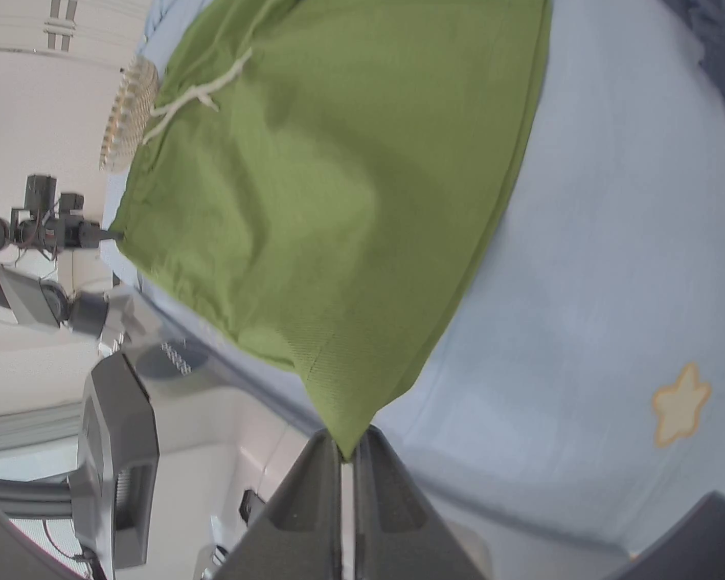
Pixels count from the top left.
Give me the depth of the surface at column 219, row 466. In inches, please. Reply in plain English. It's 6.2 in away.
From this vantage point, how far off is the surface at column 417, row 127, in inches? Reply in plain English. The camera is 4.6 in from the surface at column 417, row 127.
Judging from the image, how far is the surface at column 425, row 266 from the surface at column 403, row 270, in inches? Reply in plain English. I'd say 0.4 in.
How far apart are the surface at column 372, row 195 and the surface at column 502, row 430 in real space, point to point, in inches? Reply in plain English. About 5.1 in, straight-line.
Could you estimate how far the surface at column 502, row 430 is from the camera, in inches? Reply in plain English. I'd say 4.4 in.
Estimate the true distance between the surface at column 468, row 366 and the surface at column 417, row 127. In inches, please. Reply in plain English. About 4.7 in, straight-line.
